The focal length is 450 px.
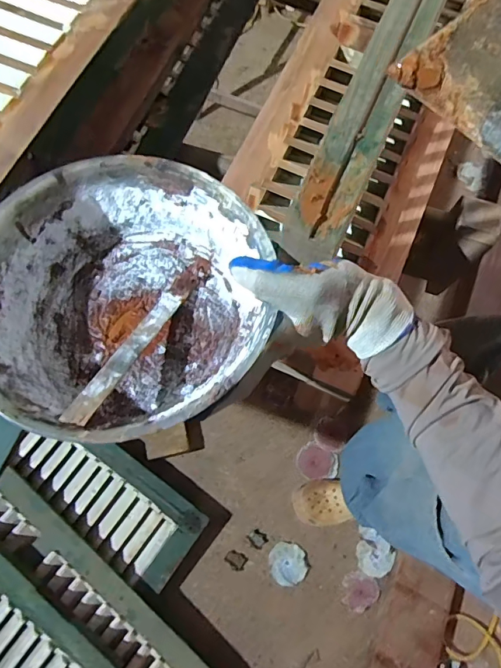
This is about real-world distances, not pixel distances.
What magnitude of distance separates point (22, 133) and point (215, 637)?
3.580 feet

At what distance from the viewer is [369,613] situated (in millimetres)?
1085

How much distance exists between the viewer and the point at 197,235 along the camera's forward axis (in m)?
0.380

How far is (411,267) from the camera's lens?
0.816m

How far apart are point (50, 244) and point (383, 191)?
1.526 feet

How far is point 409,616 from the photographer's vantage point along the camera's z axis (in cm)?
103.6

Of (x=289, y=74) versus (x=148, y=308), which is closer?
(x=148, y=308)

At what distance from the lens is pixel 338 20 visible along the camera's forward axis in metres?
0.730

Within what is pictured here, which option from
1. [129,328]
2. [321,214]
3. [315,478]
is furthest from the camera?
[315,478]

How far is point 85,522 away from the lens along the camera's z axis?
1.095 meters

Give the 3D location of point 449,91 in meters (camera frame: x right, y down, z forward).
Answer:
(0.117, -0.142, 0.266)

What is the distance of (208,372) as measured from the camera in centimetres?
34.5

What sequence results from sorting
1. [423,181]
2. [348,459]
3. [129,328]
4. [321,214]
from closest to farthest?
[321,214] < [129,328] < [423,181] < [348,459]

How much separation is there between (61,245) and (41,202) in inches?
1.63

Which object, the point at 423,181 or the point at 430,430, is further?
the point at 423,181

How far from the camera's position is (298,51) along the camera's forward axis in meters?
0.709

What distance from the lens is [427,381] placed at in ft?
1.025

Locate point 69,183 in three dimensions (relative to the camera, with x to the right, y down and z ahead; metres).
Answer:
(-0.137, -0.114, 0.342)

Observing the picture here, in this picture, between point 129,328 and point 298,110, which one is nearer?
point 129,328

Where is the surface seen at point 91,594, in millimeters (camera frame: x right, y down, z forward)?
(-360, 590, 1027)

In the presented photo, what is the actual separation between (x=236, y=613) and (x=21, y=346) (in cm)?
100.8

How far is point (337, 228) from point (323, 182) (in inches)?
1.31

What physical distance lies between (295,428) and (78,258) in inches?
38.53
